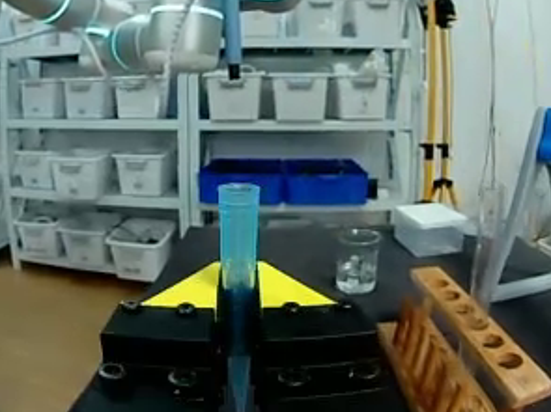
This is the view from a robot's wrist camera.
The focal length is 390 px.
Query: Which is closest to the camera between the point at [103, 4] and the point at [45, 282]?
Result: the point at [103, 4]
Query: Does the point at [516, 30] lie farther from the camera than the point at [314, 273]? Answer yes or no.
Result: yes
Query: If I'm looking through this camera, how far away is the point at [127, 131]? Spell it out.
Result: eight feet
Query: Measure the straight-line distance from the point at [305, 62] to the point at [516, 30]. Spell it out.
Result: six feet
